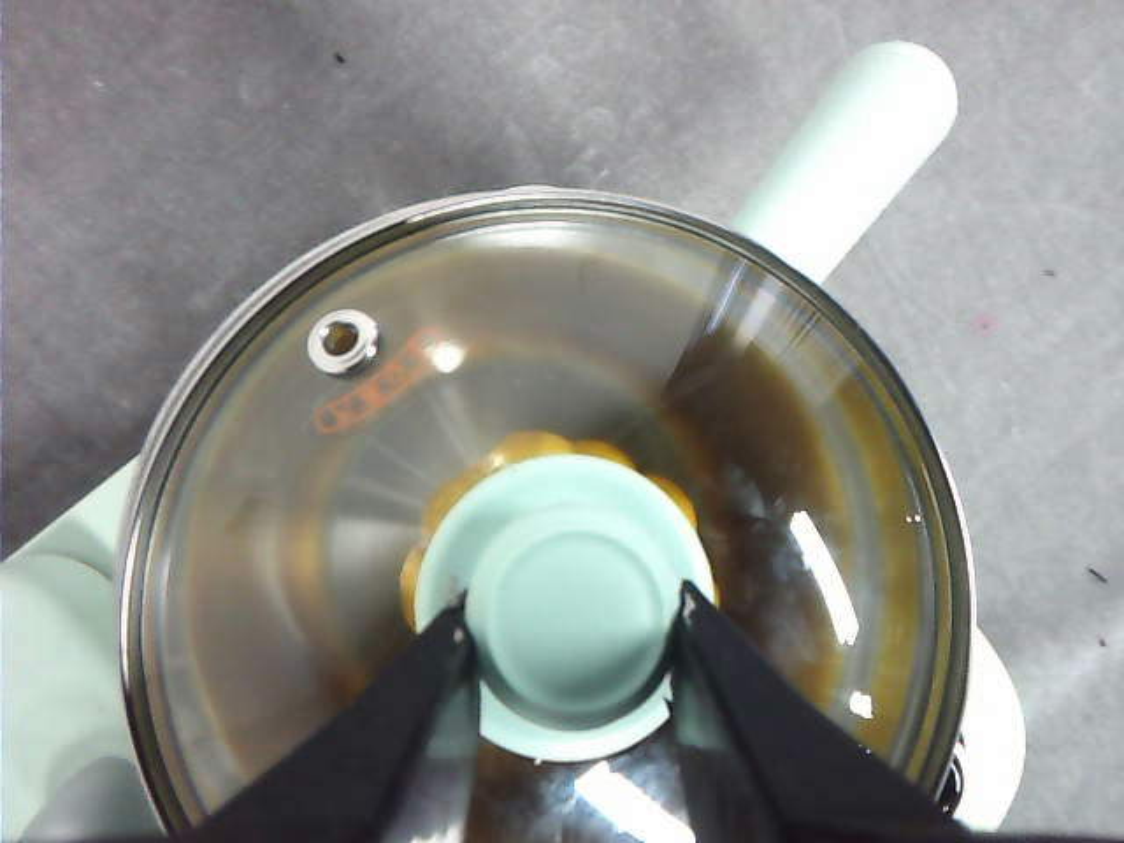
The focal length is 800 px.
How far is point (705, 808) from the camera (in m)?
0.101
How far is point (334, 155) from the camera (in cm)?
30.0
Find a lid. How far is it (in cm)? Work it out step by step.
Location: (466, 341)
Edge pixels: (132, 514), (958, 514)
Apparent size = 958 - 132 = 826 px
True size: about 15.5 cm
Distance = focal length * true size / apparent size = 800 * 15.5 / 826 = 15.0 cm
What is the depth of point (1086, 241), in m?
0.332
